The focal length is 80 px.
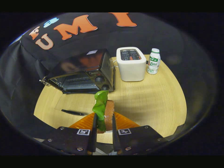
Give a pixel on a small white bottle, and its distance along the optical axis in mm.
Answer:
[153,61], 383 mm

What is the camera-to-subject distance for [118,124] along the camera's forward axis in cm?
9.7

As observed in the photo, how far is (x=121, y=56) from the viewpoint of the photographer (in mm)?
372

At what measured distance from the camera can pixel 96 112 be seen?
0.430 ft

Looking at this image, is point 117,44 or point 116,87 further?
point 117,44

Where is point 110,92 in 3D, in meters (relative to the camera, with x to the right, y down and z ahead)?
(-0.006, 0.056, 0.410)

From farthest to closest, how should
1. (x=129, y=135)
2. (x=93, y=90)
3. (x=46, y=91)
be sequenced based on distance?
(x=46, y=91) → (x=93, y=90) → (x=129, y=135)

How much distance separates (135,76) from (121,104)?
18.1cm

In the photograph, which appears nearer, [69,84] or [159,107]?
[159,107]

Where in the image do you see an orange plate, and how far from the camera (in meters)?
[124,121], 0.103 meters

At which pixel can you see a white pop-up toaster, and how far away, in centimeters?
(131, 64), 32.1 centimeters

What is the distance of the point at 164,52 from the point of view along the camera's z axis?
56.3 cm

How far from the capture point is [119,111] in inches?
13.19

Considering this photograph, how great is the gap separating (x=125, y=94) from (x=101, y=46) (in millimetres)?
532

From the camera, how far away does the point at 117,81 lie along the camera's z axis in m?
0.457

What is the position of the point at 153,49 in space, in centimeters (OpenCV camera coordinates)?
(24.2, -22.3, 34.9)

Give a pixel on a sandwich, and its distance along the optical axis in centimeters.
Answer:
[108,111], 13.6 centimeters

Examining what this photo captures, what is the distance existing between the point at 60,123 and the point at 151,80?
625mm

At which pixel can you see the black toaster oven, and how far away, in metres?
[83,70], 0.256 metres

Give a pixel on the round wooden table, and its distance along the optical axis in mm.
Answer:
(151, 100), 340 mm

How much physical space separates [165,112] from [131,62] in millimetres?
321

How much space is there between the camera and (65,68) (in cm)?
31.6

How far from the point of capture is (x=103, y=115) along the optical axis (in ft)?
0.418
